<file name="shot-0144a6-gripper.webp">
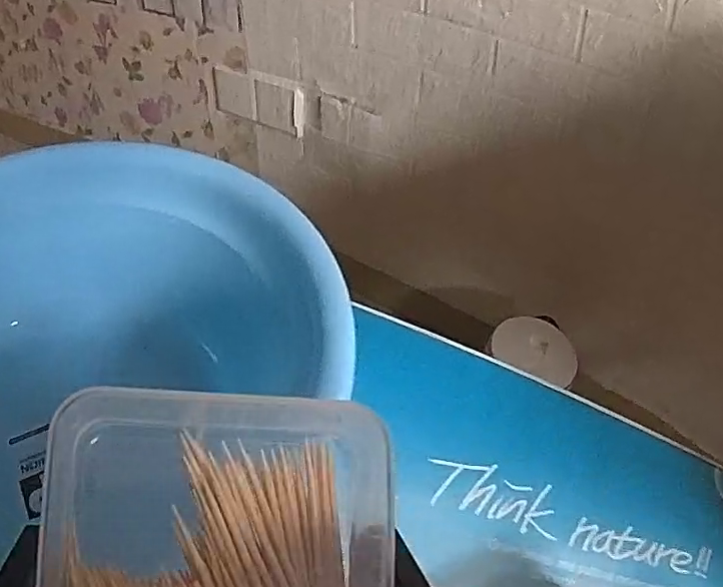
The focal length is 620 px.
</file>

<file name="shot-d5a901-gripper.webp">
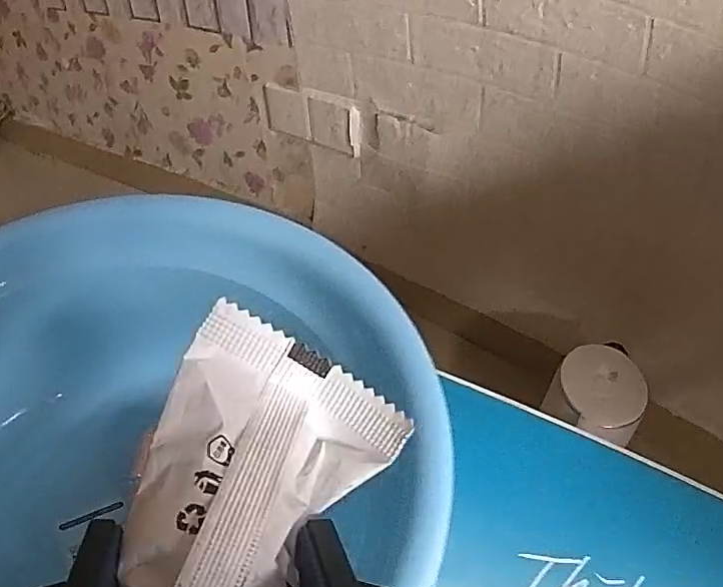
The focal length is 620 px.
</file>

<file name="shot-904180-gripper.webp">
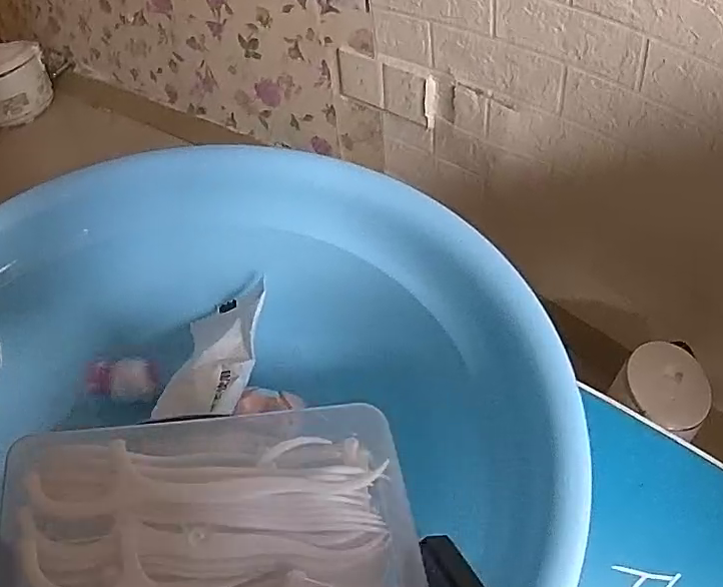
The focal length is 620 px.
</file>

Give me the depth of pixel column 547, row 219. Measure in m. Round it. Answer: 0.86
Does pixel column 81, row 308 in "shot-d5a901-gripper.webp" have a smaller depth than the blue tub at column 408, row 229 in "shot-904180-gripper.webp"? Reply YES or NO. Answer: NO
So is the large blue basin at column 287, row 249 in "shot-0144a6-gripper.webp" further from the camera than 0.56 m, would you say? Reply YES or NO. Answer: NO
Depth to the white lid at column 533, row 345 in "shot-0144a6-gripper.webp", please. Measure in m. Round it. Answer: 0.78
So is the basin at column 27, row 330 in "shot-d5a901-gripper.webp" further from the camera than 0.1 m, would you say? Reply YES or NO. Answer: YES
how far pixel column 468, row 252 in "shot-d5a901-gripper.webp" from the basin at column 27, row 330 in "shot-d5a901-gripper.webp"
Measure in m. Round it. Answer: 0.75
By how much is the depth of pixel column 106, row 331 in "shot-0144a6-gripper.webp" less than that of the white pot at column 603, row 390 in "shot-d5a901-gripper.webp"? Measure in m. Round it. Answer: 0.41
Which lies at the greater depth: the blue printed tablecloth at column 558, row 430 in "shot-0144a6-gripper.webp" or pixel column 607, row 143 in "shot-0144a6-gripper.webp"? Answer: pixel column 607, row 143 in "shot-0144a6-gripper.webp"
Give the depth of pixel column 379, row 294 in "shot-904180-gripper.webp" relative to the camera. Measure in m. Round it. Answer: 0.22
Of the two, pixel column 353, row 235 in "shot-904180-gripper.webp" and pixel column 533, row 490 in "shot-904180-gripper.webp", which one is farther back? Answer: pixel column 353, row 235 in "shot-904180-gripper.webp"
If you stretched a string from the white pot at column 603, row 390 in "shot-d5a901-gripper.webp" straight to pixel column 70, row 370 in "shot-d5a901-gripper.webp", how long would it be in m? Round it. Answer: 0.62
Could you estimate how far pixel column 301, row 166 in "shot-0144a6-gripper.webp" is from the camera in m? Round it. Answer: 1.00
